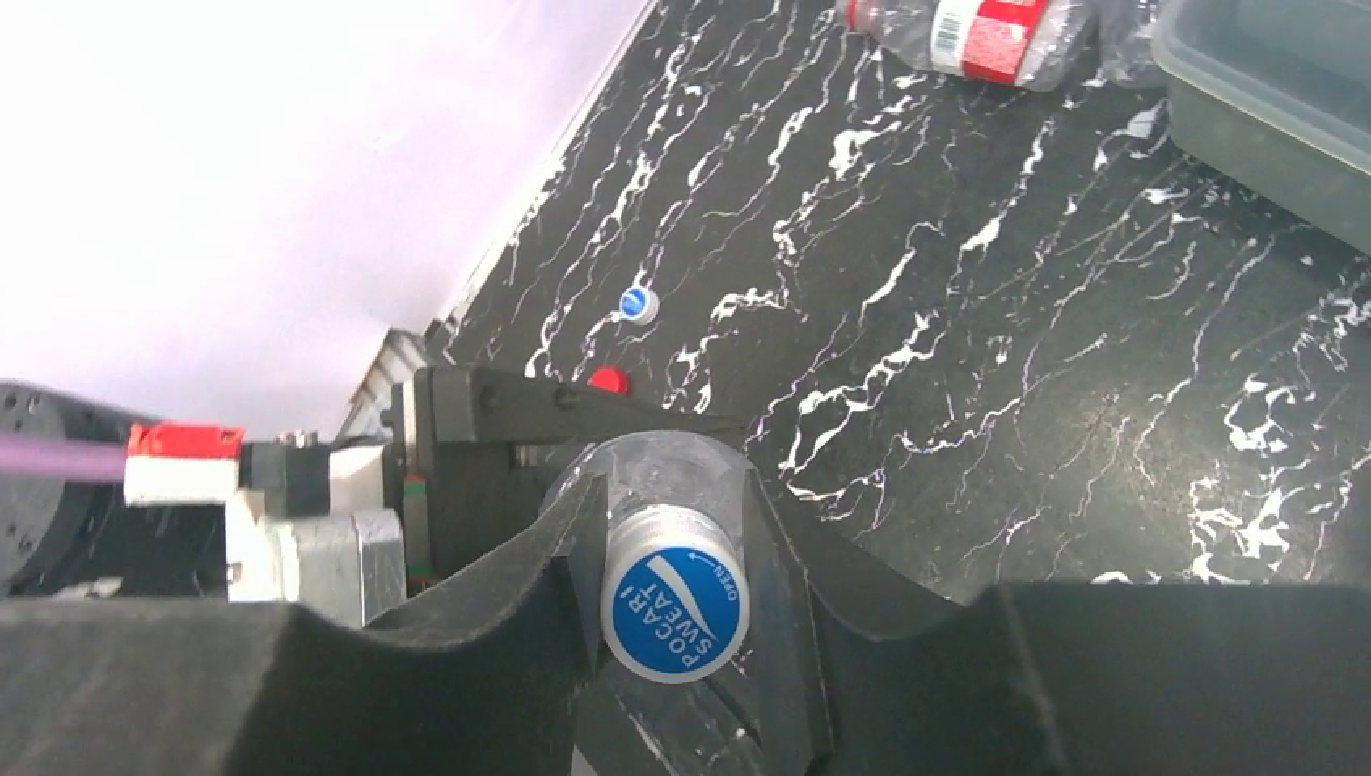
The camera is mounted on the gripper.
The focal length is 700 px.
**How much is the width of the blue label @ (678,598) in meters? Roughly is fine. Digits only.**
0.02

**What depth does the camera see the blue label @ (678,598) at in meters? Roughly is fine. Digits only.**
0.13

